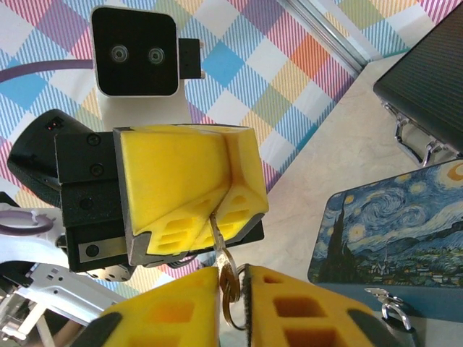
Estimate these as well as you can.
### Operator check: the blue starry-night box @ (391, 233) left or right of TCP?
Right

### Measure the gap from the fingertips to the key @ (228, 278). Measure in mm.
8 millimetres

### how far is the blue starry-night box in front of gripper along the direction its pointing
Measure in mm.
157 millimetres

